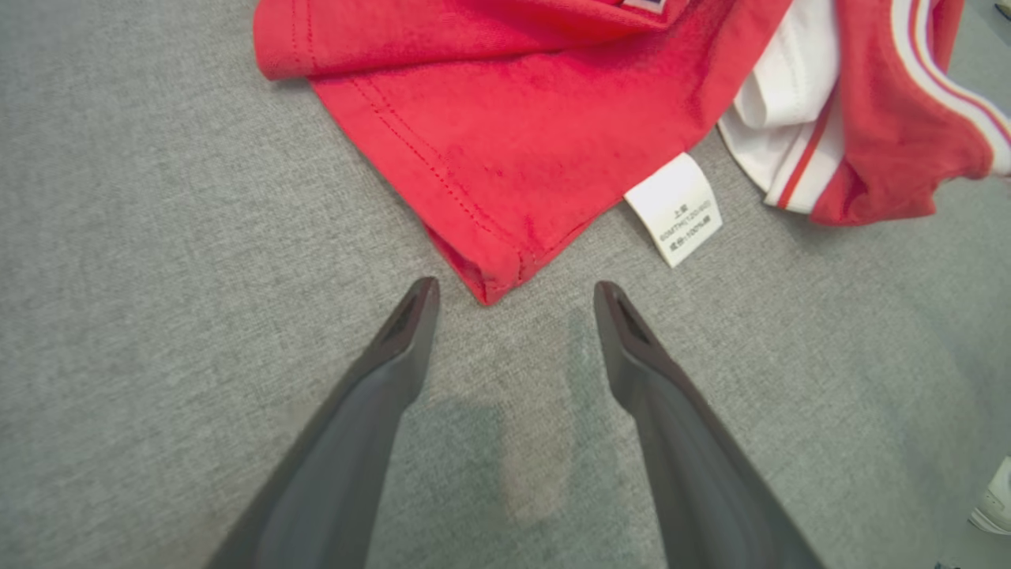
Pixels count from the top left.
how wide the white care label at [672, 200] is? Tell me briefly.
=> About 2.6 centimeters, judging by the image.
